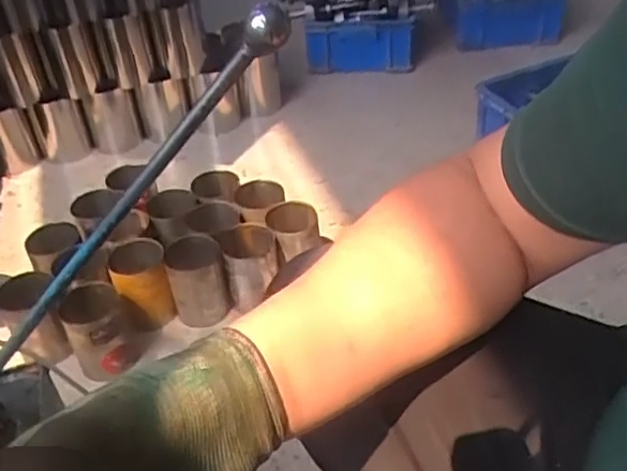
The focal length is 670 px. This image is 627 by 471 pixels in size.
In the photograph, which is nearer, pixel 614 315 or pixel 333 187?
pixel 614 315

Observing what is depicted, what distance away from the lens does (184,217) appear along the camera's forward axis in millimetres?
1152

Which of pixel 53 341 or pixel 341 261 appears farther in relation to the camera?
pixel 53 341

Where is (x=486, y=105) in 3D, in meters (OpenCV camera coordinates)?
(0.355, -0.267, 1.382)

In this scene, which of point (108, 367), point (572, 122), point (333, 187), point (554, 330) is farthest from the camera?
point (333, 187)

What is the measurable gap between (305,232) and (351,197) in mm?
291

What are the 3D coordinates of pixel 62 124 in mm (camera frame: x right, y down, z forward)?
(-611, -269, 1616)

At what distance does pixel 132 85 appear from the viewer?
5.145ft

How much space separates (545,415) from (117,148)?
1.479 m

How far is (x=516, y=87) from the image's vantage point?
4.999 ft

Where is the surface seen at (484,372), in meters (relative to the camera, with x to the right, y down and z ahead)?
(0.115, 0.092, 0.454)

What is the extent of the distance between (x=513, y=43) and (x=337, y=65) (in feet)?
1.527

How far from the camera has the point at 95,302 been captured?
1.066 m

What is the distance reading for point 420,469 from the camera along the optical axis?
0.457 m

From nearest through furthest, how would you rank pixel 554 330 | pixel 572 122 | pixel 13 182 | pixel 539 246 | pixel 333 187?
1. pixel 572 122
2. pixel 539 246
3. pixel 554 330
4. pixel 333 187
5. pixel 13 182

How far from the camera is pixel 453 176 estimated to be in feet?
1.469

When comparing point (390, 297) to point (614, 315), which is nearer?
point (390, 297)

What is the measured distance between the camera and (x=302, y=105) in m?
1.730

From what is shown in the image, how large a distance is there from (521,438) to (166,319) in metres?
0.790

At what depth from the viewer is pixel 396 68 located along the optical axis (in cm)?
177.2

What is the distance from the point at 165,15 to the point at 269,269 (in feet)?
2.434

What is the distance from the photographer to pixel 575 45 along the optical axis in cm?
173.0

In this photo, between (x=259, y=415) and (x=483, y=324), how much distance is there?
0.173m
